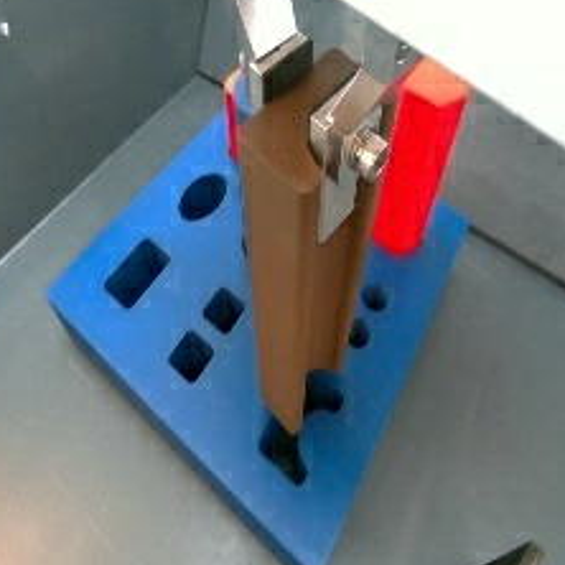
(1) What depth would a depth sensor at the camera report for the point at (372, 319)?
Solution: 27.2 centimetres or so.
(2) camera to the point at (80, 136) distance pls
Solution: Approximately 38.6 centimetres.
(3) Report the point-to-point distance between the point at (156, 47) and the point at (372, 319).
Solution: About 33.1 centimetres, straight-line.
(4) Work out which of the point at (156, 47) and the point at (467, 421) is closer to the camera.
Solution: Going with the point at (467, 421).
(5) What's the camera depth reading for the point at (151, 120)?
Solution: Its depth is about 44.3 centimetres.
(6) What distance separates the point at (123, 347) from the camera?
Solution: The point at (123, 347) sits about 26.0 centimetres away.
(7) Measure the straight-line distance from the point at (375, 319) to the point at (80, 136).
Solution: My estimate is 31.3 centimetres.
